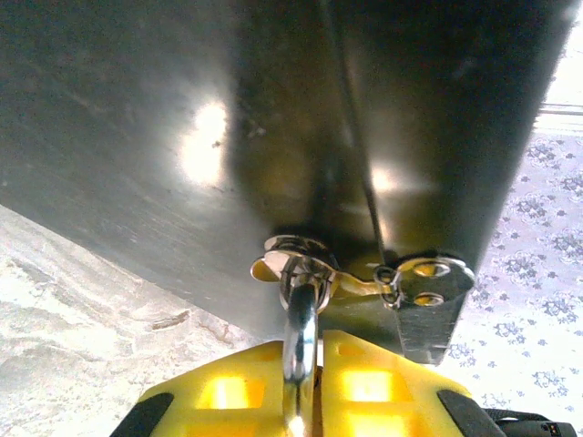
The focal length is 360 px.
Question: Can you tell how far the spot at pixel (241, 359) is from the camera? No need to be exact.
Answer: 7 cm

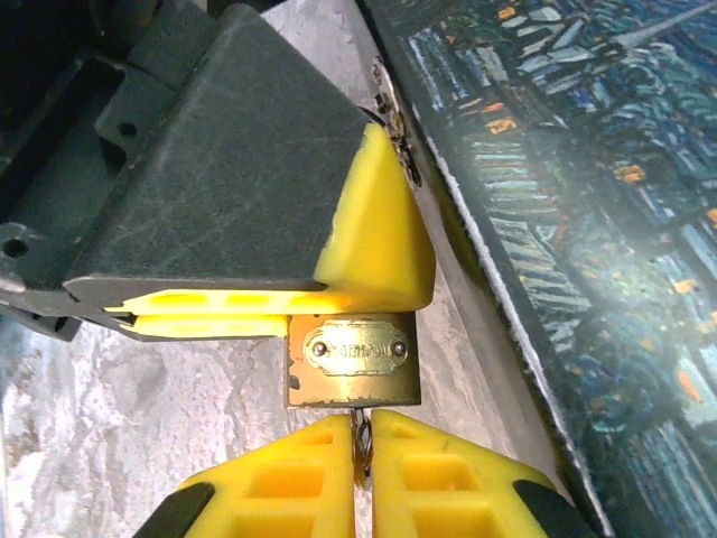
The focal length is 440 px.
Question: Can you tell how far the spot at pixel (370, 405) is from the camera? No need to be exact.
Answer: 9 cm

